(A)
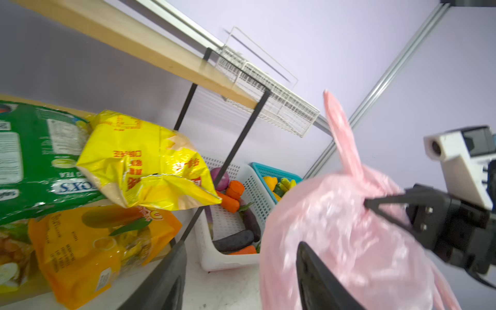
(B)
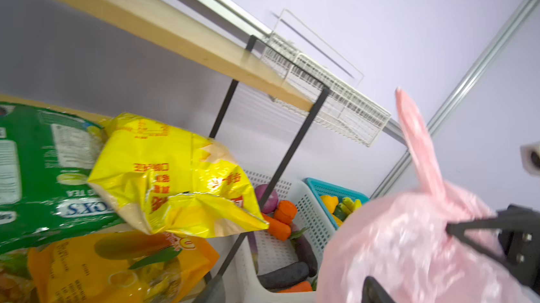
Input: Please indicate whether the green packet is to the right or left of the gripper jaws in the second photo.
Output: left
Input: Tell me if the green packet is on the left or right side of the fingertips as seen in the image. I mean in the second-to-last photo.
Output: left
